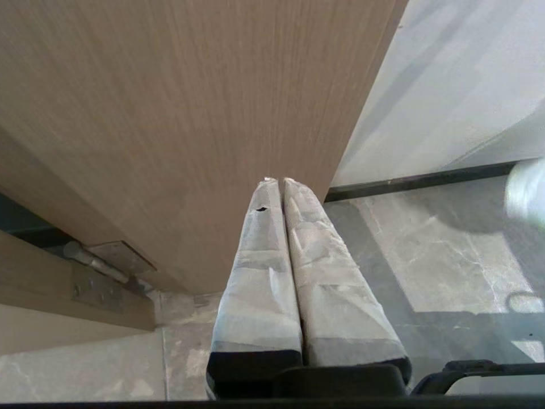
**How far is the spot at pixel column 414, row 28 from the spot at pixel column 405, row 196, in cm? Tell me briefly.**
About 45.8 cm, straight-line.

**Which is further into the scene, the spot at pixel column 528, row 246 or the spot at pixel column 181, row 33? Answer in a sentence.**
My answer is the spot at pixel column 528, row 246.

**What's the distance to the spot at pixel column 414, row 28 from the camera position, in cm? Answer in a sentence.**
I'd estimate 37.6 cm.

**How far off is the spot at pixel column 181, row 33 from the spot at pixel column 138, row 141, in cm? Tell me briefly.**
8.0 cm

**Please identify which of the spot at pixel column 398, row 172 and the spot at pixel column 138, row 141 is nearest the camera. Answer in a sentence.**
The nearer one is the spot at pixel column 138, row 141.

**What's the z-distance of the spot at pixel column 482, row 213 from the camera, in cm? Tell me briefly.**
Close to 77.5 cm.

**Distance between the spot at pixel column 398, row 172 and the spot at pixel column 528, row 246 please
Measure in cm. Tell me briefly.**
approx 29.4 cm

